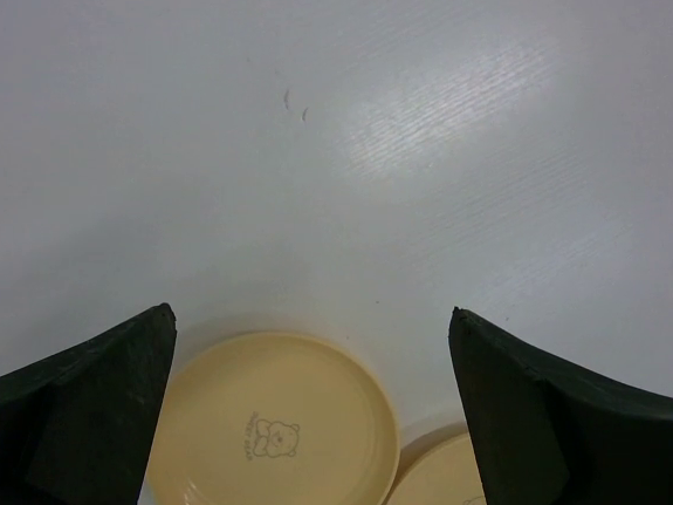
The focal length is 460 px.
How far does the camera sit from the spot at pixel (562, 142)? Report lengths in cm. Around 35.8 cm.
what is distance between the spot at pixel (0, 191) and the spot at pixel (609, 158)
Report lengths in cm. Close to 45.7 cm.
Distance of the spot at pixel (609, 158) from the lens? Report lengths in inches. It's roughly 14.4 in from the lens.
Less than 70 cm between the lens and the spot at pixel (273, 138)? yes
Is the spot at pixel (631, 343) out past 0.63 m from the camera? no
